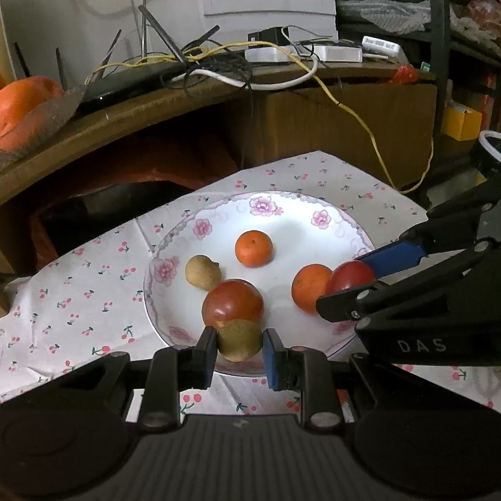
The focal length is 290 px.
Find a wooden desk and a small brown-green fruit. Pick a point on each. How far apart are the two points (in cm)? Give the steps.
Wooden desk: pixel (122, 112), depth ≈ 25.3 cm
Small brown-green fruit: pixel (240, 341), depth ≈ 14.5 cm
Offset across the image ≈ 23.7 cm
Depth offset = 25.3 − 14.5 = 10.8 cm
Total distance = √(offset across the image² + depth offset²) = √(23.7² + 10.8²) = 26.0 cm
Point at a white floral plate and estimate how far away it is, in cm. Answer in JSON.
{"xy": [276, 216], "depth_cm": 27.0}
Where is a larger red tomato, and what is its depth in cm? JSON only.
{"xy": [232, 303], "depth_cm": 18.1}
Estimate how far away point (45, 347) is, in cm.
22.0
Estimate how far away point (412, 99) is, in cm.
41.4
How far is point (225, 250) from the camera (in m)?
0.260
